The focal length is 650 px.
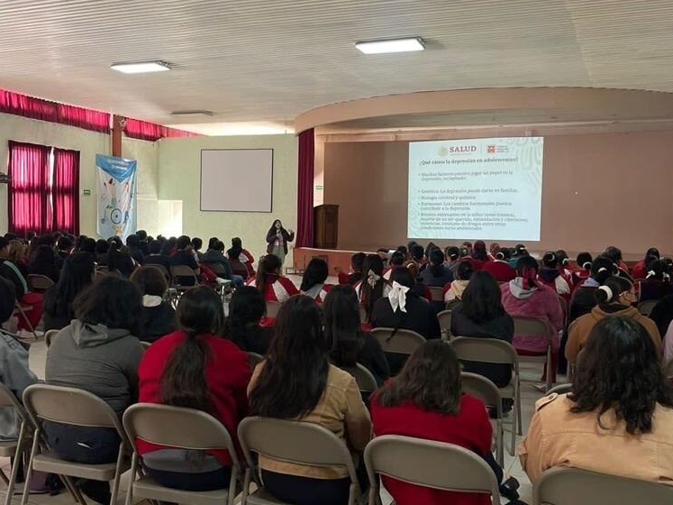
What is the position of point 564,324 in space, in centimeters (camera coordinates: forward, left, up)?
(539, -189, -59)

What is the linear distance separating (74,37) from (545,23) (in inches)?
216

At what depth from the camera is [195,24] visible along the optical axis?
7235 mm

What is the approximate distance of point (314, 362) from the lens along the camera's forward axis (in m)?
2.26

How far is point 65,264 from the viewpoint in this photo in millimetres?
4623

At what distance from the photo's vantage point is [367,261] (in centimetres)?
522

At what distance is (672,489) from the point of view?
5.51 feet

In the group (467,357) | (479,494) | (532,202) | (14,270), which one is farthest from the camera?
(532,202)

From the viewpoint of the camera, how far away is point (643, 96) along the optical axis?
10.7 metres

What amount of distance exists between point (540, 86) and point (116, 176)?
952 cm

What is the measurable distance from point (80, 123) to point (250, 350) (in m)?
12.2

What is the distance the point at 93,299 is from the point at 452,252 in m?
6.13

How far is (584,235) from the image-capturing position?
1417 centimetres

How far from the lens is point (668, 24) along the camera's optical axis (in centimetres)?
697

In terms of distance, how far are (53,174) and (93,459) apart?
39.6ft

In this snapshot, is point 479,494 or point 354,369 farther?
point 354,369

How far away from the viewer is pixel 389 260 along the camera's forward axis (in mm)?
7816

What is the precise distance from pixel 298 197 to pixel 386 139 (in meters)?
2.62

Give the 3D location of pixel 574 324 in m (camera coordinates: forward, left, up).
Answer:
(4.06, -1.49, -0.45)

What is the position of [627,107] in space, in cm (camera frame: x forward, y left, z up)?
(1073, -481, 239)

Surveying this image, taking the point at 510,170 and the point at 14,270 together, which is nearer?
the point at 14,270

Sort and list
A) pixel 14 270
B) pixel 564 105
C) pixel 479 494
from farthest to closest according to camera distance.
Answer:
pixel 564 105 → pixel 14 270 → pixel 479 494

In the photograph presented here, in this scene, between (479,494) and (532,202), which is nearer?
(479,494)
